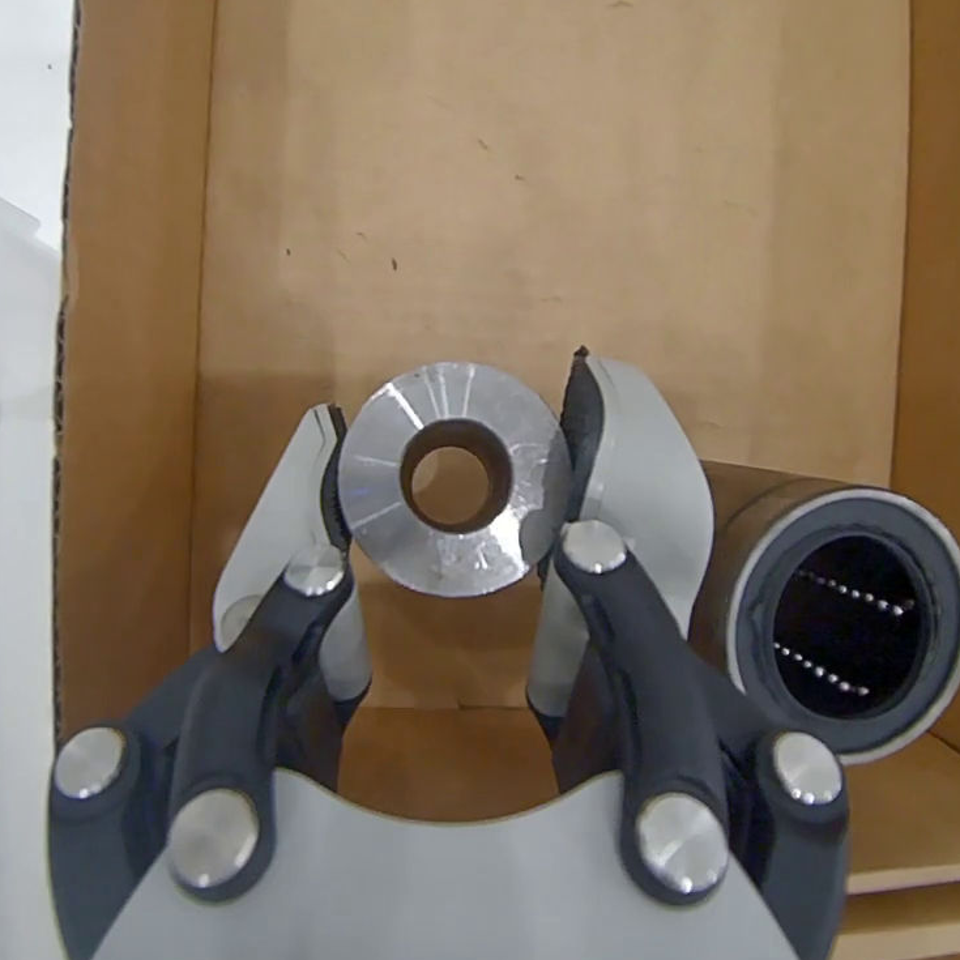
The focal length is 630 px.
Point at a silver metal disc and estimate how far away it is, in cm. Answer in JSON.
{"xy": [477, 408], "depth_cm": 11.0}
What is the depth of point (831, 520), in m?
0.110
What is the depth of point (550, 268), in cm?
17.3
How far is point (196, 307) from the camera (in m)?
0.159
